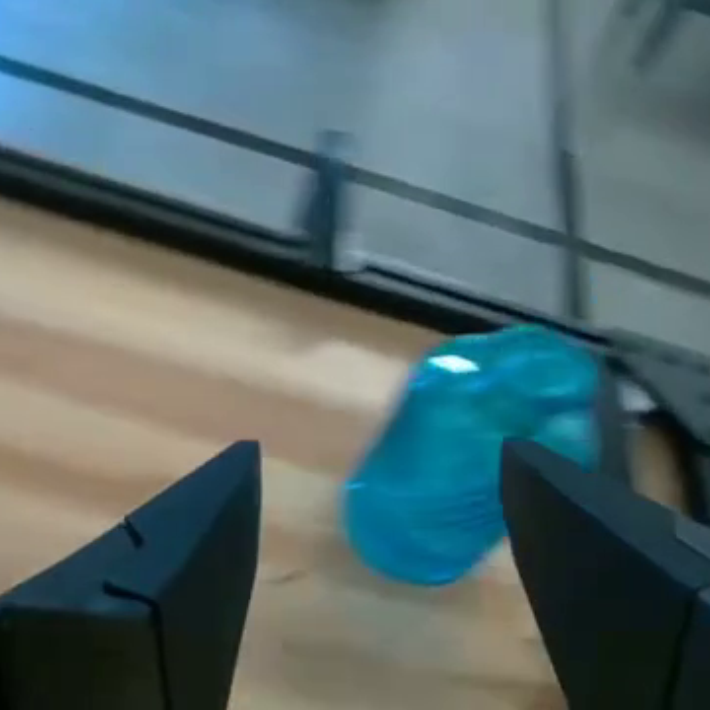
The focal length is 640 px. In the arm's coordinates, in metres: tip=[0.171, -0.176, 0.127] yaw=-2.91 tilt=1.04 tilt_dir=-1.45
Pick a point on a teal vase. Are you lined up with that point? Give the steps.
Teal vase: pixel (474, 454)
Going straight down, the gripper lands at: (278, 662)
Error right in the image ~ 0.049 m
Error up in the image ~ 0.045 m
Image right, in the arm's axes = (cos(yaw), sin(yaw)) = (cos(-2.91), sin(-2.91)) = (-0.973, -0.230)
Image up, in the arm's axes = (-sin(yaw), cos(yaw)) = (0.230, -0.973)
Move = error right * image right + error up * image up = 0.049 * (-0.973, -0.230) + 0.045 * (0.230, -0.973) = (-0.037, -0.055) m
Goal = tip + move = (0.171, -0.176) + (-0.037, -0.055) = (0.134, -0.231) m
Length of the move = sqrt((-0.037)**2 + (-0.055)**2) = 0.066 m
Lined up (within 0.02 m)? 0.066 >= 0.02, so no
